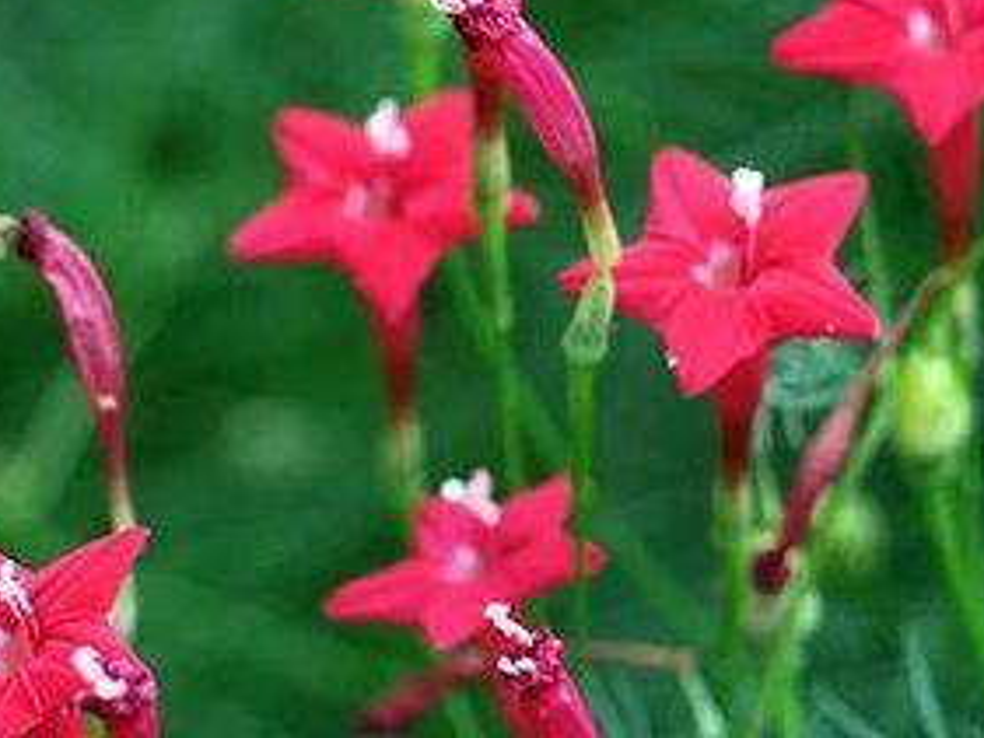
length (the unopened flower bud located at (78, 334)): 0.024m
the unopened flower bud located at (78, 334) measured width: 0.004m
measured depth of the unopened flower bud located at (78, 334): 0.420m
